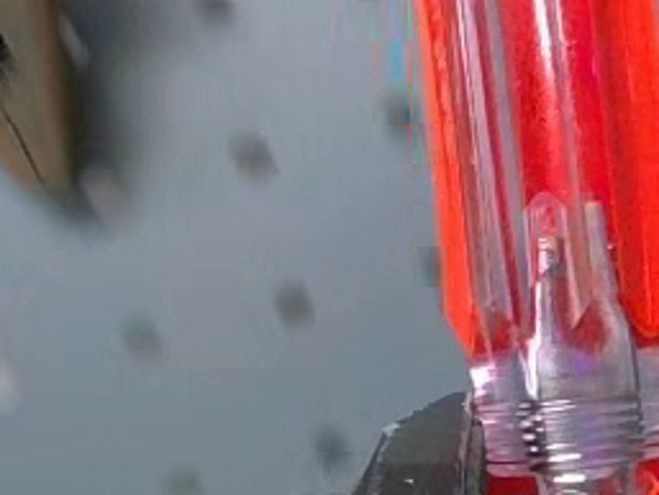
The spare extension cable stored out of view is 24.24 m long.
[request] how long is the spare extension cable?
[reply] 24.24 m
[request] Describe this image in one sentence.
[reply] A close-up of a clear and red plastic tool handle, likely a screwdriver's, by a dark gripper tip, over a blurry grey surface with dark spots.
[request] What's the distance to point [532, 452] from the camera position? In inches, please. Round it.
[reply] 4 inches
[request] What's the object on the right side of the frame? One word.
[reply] Screwdriver
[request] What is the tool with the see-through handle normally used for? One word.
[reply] Screwing
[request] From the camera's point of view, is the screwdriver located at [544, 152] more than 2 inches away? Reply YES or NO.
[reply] YES
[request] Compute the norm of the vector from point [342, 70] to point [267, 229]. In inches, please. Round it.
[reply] 1 inch
